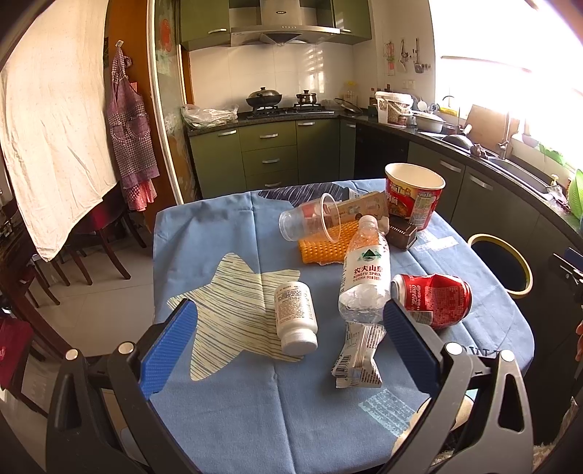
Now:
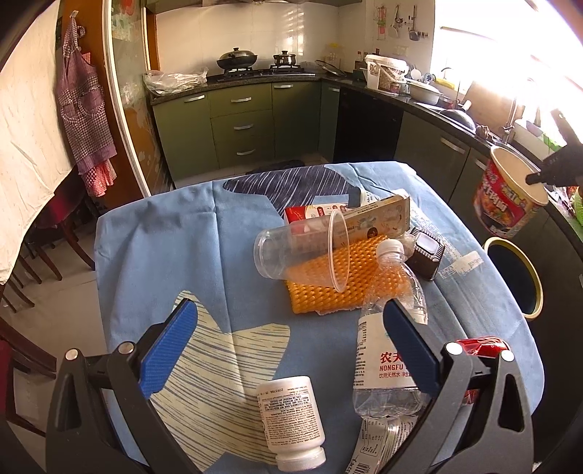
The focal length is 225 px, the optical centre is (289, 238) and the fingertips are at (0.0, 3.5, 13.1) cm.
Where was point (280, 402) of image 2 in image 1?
[288, 293]
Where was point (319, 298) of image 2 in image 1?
[319, 251]
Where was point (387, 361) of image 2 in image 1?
[358, 272]
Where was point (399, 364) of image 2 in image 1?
[365, 271]
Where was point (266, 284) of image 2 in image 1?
[285, 249]
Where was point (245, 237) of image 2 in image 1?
[273, 225]
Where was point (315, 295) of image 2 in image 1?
[317, 249]
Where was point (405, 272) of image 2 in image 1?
[375, 232]
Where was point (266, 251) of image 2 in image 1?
[287, 223]
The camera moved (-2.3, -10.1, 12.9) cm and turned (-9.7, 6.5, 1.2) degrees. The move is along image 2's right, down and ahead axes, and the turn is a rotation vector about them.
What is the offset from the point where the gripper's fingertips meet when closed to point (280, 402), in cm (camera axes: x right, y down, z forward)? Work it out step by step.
In image 1: (288, 293)
Lens distortion: too large to triangulate
Depth ≈ 13.5 cm
Right of the camera ≈ -0.6 cm
Down from the camera ≈ 12.2 cm
From the fingertips = (right, down, depth) - fingertips = (-0.6, 12.2, 13.5) - (0.0, 3.5, 13.1) = (-0.6, 8.7, 0.4) cm
Between the fingers? no
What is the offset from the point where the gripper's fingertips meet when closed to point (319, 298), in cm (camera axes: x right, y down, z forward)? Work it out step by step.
In image 1: (319, 251)
Lens distortion: small
Without the rotation = (319, 251) rotated by (9.7, -6.5, -1.2) degrees = (293, 212)
Parallax in y = 212 - 298 = -86 px
Pixels from centre = 212 - 238 = -26 px
Depth = (focal length × move down - pixels from centre × move ahead) / parallax = (225 × (-10.1) - (-26) × 12.9) / (-86) = (-2272.5 - (-335.4)) / (-86) = -1937.1 / (-86) = 22.5 cm
Right of the camera = (x - centre x) × depth / focal length = (319 - 289) × 22.5 / 225 = 3.0 cm
Down from the camera = (y - centre y) × depth / focal length = (298 - 238) × 22.5 / 225 = 6.0 cm
From the fingertips = (right, down, depth) - fingertips = (3.0, 6.0, 22.5) - (0.0, 3.5, 13.1) = (3.0, 2.5, 9.4) cm
Between the fingers? no
